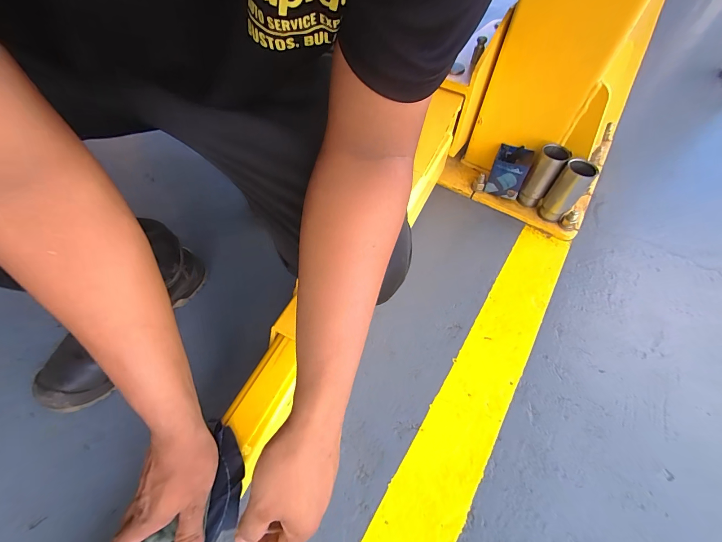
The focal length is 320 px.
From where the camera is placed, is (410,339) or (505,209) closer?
(410,339)

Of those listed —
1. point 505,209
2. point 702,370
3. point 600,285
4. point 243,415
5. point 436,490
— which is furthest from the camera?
point 505,209

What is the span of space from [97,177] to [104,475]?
0.43 meters

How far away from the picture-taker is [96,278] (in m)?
0.26

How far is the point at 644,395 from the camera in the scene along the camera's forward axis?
19.50 inches

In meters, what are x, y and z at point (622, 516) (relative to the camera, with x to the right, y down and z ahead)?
(0.352, 0.329, 0.425)

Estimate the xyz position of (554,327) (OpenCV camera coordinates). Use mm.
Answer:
(348, 101, 568)

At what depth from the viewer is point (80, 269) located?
25.5 cm

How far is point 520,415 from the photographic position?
491 millimetres

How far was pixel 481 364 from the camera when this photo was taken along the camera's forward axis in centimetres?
52.5

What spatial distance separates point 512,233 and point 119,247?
2.268ft

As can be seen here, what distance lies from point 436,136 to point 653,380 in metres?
0.53

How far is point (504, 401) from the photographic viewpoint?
497 millimetres

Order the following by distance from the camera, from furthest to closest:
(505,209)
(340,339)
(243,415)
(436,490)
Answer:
1. (505,209)
2. (436,490)
3. (243,415)
4. (340,339)

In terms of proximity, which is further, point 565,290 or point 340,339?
point 565,290

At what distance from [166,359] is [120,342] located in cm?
4.2

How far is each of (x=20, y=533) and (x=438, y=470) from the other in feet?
1.77

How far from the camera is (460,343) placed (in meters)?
0.55

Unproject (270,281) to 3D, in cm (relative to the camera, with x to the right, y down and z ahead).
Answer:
(-20.8, 2.3, 72.6)

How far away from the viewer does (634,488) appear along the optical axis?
43.6 cm

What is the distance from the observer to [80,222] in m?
0.25

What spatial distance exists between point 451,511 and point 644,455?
0.955 ft
